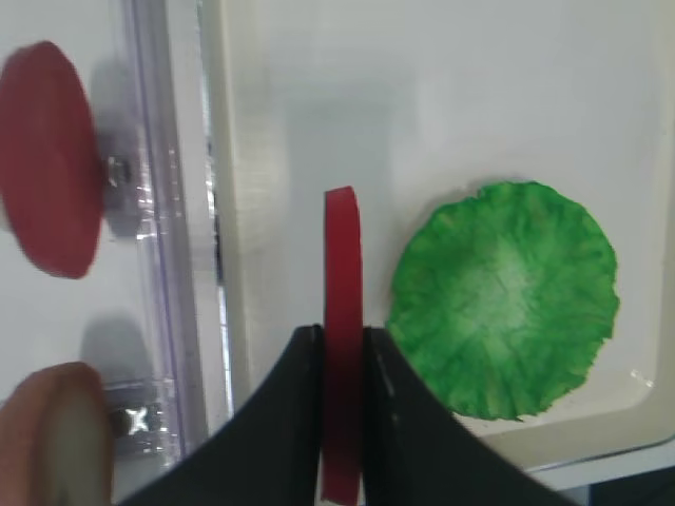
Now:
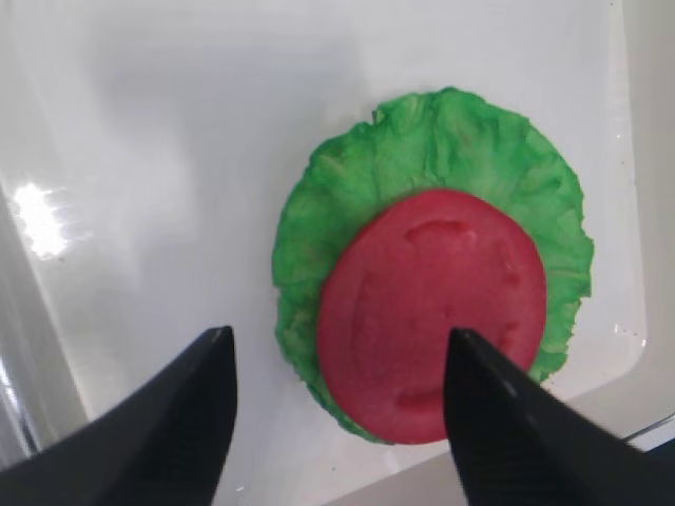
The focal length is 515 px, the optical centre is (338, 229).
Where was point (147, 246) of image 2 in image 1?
[313, 250]
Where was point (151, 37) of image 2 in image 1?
[343, 121]
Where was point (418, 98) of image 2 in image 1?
[511, 185]
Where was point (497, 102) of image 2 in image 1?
[565, 194]
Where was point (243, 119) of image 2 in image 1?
[388, 178]
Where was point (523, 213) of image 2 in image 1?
[571, 272]
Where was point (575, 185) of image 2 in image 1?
[612, 258]
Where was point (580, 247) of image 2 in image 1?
[609, 302]
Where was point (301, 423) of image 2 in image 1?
hidden
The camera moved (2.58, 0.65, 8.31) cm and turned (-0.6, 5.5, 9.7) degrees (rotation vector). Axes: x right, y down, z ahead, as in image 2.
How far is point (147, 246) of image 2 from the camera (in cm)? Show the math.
In image 1: (313, 250)
Lens distortion: small
Corrected for the turn = (313, 250) rotated by (0.6, -5.5, -9.7) degrees = (267, 253)
Parallax in x = 267 − 147 = 120 px
Pixels from centre = 267 − 338 = -71 px
Depth = (focal length × move right − pixels from centre × move ahead) / parallax = (515 × 2.58 − (-71) × 8.31) / 120 = (1328.7 − (-590.01)) / 120 = 1918.71 / 120 = 16.0 cm
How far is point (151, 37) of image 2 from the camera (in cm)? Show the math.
In image 1: (343, 121)
Lens distortion: small
Corrected for the turn = (343, 121) rotated by (0.6, -5.5, -9.7) degrees = (275, 120)
Parallax in x = 275 − 151 = 124 px
Pixels from centre = 275 − 338 = -63 px
Depth = (focal length × move right − pixels from centre × move ahead) / parallax = (515 × 2.58 − (-63) × 8.31) / 124 = (1328.7 − (-523.53)) / 124 = 1852.23 / 124 = 14.9 cm
